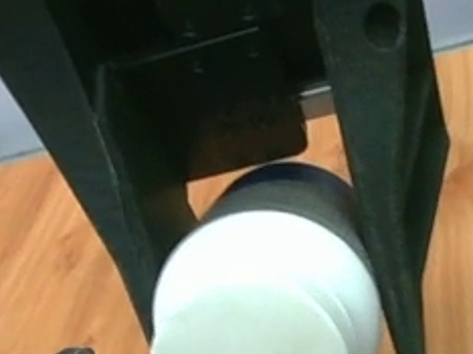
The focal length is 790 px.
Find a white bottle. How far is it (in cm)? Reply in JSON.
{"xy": [265, 344], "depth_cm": 14.7}
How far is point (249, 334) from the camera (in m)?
0.147
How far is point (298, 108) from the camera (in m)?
0.222
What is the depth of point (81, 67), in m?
0.180
